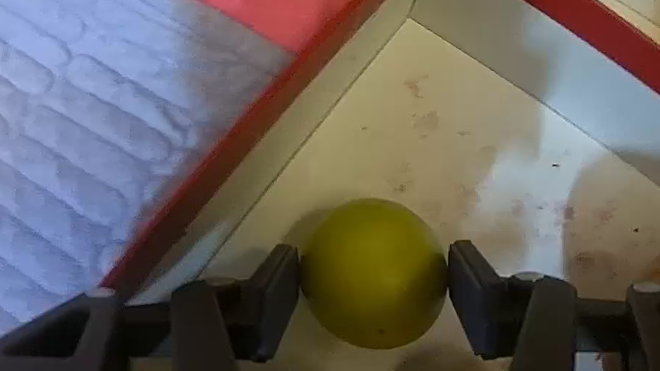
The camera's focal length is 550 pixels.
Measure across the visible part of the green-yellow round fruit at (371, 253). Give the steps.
True size ~ 4.2 cm
Opposite edges: (370, 198), (375, 350)
Size in pixels = sqrt((375 - 370)**2 + (350 - 198)**2) = 152 px
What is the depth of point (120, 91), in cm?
20.6
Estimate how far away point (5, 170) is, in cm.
17.6
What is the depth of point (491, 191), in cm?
22.2
